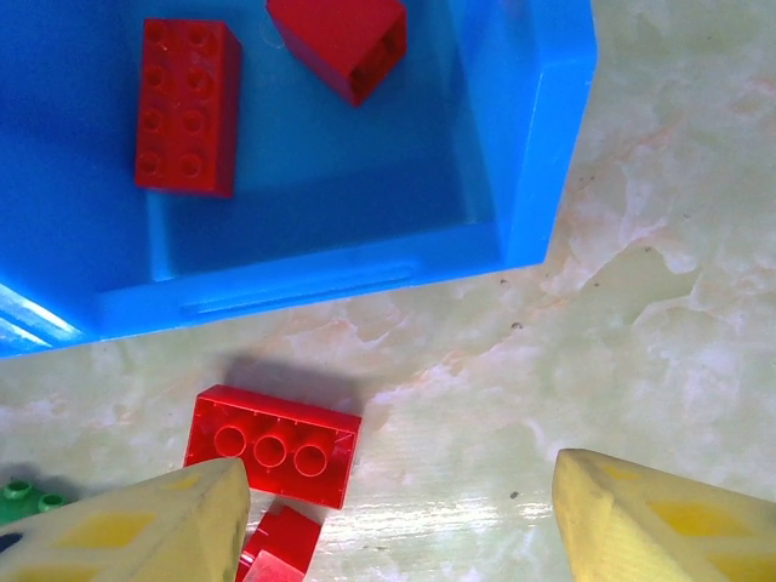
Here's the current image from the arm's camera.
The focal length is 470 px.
Moving the red lego @ x=192, y=57 horizontally to reach the blue tray @ x=432, y=182: right or left?
Answer:
right
what vertical direction in the picture gets the gripper away from the blue tray @ x=432, y=182, down or up?
Answer:
down
To reach the blue tray @ x=432, y=182 in this image, which way should the red lego @ x=192, y=57 go vertically?
Answer:
down
